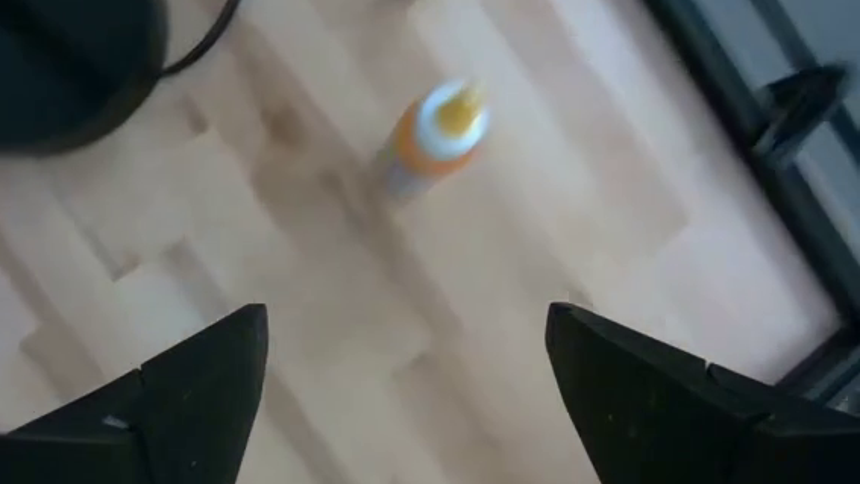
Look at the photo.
Question: For the fingers to point straight at the orange bottle near (431, 135), how much horizontal and vertical travel is needed?
Answer: Approximately 1.3 cm to the right and 2.9 cm up.

Question: What forward advance puts the fingertips level with the orange bottle near (431, 135)?
Answer: Still 10.4 cm.

